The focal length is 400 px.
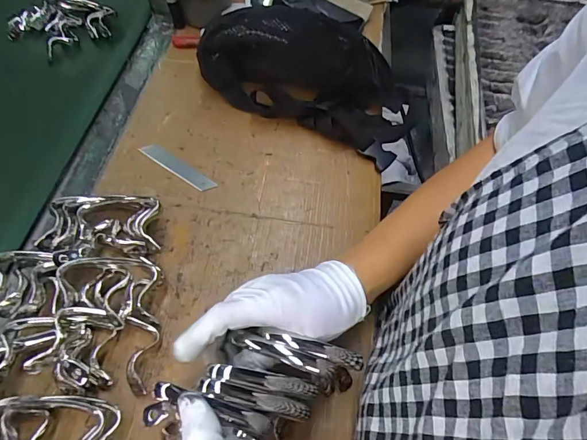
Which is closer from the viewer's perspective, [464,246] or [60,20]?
[464,246]

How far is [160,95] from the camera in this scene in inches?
20.60

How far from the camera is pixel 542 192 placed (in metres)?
0.18

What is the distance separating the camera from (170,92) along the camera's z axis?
0.53 metres

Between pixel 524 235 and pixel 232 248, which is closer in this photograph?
pixel 524 235

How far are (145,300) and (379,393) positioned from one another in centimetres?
22.9

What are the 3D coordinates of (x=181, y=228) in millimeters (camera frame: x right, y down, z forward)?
(-118, 9, 418)

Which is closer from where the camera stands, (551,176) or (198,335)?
(551,176)

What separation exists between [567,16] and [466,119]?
0.42 meters

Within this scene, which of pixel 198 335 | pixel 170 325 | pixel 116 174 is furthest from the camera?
pixel 116 174

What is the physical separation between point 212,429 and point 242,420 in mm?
48

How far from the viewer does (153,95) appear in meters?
0.52

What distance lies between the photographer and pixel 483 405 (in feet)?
0.56

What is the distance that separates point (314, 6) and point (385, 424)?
0.61 meters

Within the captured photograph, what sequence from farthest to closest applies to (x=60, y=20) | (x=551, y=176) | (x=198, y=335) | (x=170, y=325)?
(x=60, y=20) > (x=170, y=325) > (x=198, y=335) > (x=551, y=176)

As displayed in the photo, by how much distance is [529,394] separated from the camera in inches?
6.09

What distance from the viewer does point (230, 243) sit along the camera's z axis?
1.339ft

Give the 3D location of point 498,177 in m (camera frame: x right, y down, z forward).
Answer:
(0.114, -0.023, 0.220)

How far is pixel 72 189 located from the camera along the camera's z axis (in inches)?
17.18

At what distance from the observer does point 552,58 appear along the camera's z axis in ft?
0.82

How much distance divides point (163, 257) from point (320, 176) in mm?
197

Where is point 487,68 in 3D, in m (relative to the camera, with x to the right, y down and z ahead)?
(0.370, -0.289, 0.757)

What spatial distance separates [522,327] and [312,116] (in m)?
0.37
